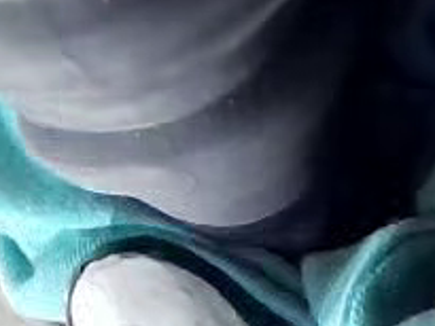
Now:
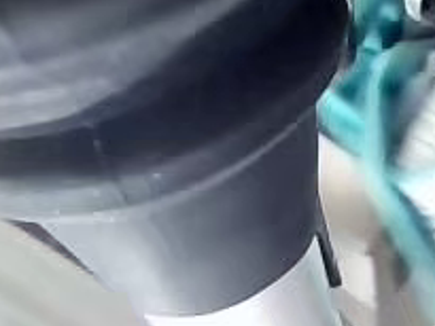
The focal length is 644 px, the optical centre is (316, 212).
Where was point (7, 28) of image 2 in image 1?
on the gripper
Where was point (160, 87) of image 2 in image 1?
on the gripper
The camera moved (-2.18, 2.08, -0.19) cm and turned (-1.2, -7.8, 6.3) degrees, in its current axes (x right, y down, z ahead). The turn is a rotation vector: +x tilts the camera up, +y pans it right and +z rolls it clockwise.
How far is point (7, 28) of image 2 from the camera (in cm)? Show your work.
Match in image 1: it moves with the camera, so can't triangulate
Depth ≈ 4.8 cm
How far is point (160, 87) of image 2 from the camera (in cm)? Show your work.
Match in image 1: it moves with the camera, so can't triangulate
Depth ≈ 5.9 cm
